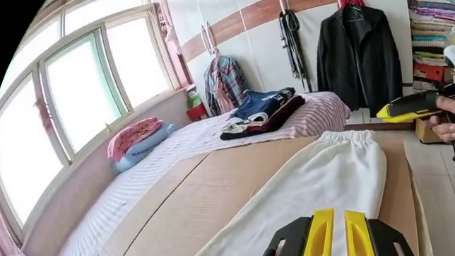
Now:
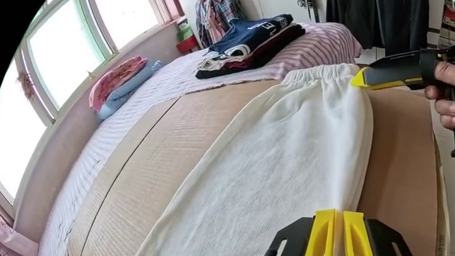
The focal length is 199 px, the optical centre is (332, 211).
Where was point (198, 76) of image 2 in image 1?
[222, 137]
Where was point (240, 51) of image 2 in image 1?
[261, 117]
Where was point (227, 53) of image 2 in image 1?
[250, 119]
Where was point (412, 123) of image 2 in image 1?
[392, 155]
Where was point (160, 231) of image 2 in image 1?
[218, 234]
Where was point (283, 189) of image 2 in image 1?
[314, 199]
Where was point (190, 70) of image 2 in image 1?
[210, 133]
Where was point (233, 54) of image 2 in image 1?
[255, 120]
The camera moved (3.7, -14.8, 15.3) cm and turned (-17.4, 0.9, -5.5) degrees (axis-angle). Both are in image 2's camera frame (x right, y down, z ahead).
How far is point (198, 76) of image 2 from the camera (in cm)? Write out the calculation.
Same point in image 1: (222, 137)
Lens distortion: too large to triangulate
Depth ≈ 73.6 cm
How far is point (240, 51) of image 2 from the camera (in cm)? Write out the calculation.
Same point in image 1: (261, 117)
Lens distortion: too large to triangulate
Depth ≈ 58.0 cm
